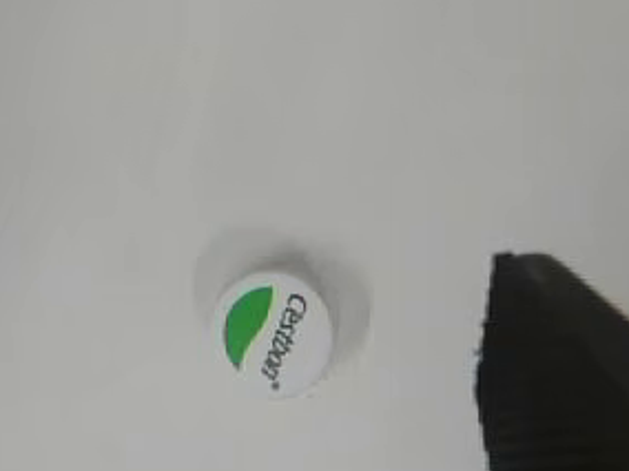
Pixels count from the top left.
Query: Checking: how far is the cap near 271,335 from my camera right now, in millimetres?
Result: 261 millimetres
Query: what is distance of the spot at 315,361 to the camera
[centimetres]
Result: 26.2 centimetres
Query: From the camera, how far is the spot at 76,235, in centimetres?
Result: 27.6 centimetres
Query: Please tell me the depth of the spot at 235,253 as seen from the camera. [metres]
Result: 0.275 metres
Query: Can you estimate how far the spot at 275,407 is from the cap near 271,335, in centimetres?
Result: 2.4 centimetres
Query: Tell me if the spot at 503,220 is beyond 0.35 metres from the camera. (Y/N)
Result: N
